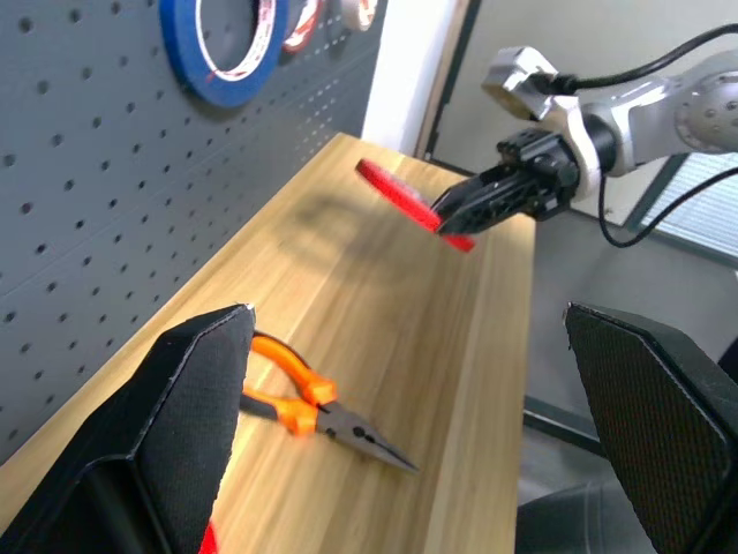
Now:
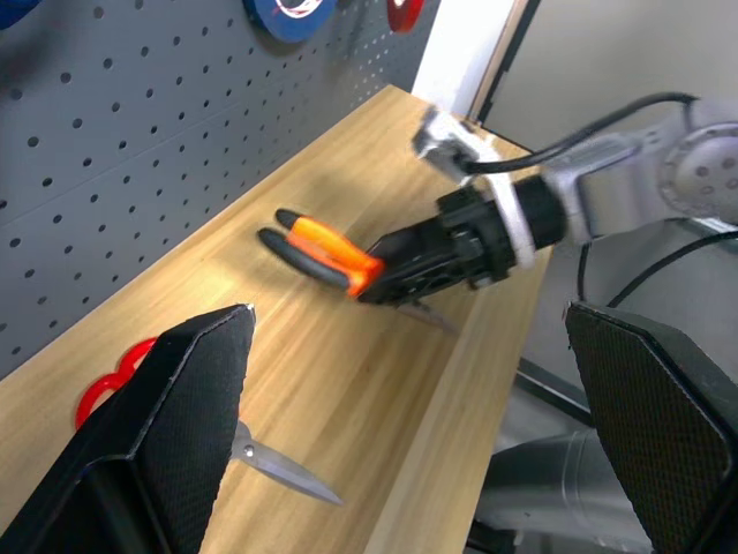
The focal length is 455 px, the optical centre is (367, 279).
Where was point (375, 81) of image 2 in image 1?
[324, 131]
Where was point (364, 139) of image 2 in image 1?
[321, 193]
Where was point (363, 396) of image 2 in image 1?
[361, 496]
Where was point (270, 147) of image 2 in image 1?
[221, 217]
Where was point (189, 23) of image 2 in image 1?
[110, 102]
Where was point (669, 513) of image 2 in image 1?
on the gripper
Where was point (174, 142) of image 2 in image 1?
[107, 234]
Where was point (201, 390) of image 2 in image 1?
on the gripper
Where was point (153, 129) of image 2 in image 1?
[79, 225]
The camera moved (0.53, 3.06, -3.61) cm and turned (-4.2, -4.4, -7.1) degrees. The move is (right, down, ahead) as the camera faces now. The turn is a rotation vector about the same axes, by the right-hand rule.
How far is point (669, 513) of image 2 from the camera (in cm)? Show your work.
Match in image 1: it moves with the camera, so can't triangulate
Estimated depth ≈ 6.7 cm
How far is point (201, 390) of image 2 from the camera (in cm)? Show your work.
Match in image 1: it moves with the camera, so can't triangulate
Estimated depth ≈ 7.5 cm
